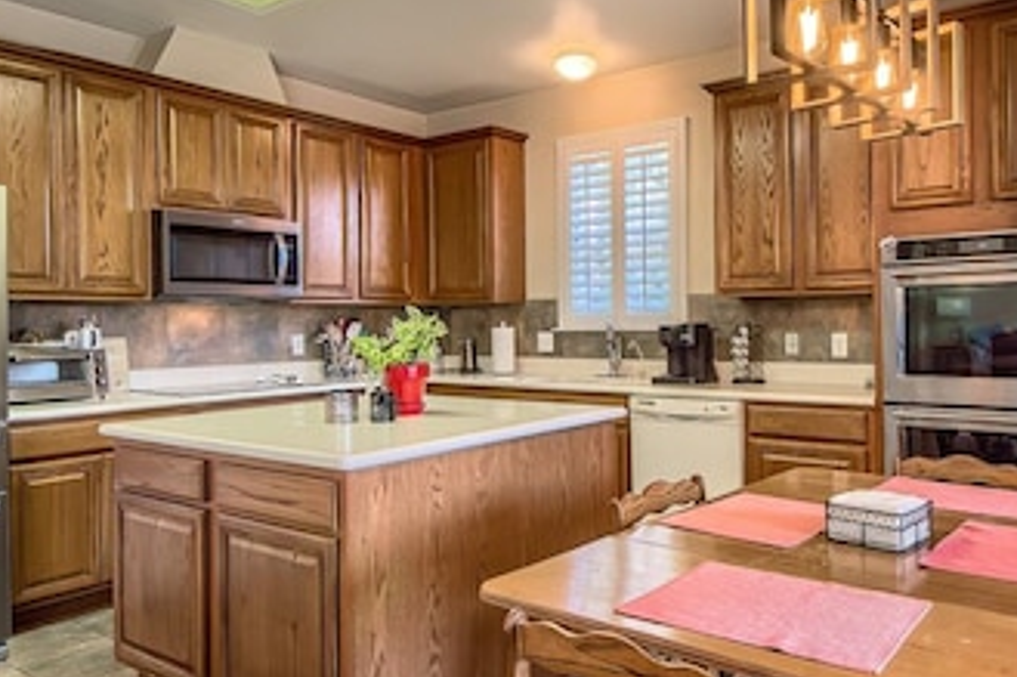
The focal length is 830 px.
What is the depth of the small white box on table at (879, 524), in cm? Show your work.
Endpoints: (825, 509), (932, 529)
Actual size ≈ 24.1 cm
Size in pixels = √((932 - 825)² + (529 - 509)²) = 109 px
Depth = focal length × actual size / size in pixels = 830 × 24.1 / 109 = 183.5 cm
